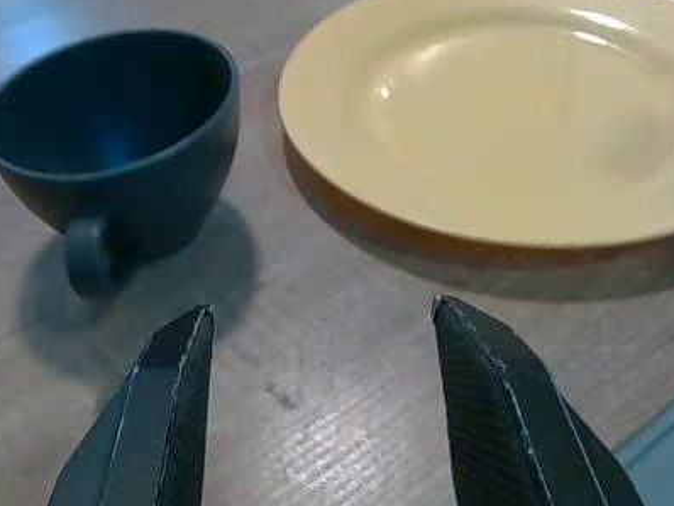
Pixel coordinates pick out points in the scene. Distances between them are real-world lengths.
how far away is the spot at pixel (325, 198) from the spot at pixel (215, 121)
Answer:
83 mm
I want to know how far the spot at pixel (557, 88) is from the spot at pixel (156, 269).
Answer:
204 mm
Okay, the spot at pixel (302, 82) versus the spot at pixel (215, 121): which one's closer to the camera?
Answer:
the spot at pixel (215, 121)
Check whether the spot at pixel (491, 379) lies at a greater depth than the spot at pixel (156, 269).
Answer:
no
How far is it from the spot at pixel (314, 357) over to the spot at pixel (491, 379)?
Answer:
159 mm
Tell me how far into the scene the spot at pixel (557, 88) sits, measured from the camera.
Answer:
334 mm
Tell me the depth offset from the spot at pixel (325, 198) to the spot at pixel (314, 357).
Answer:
-55 mm
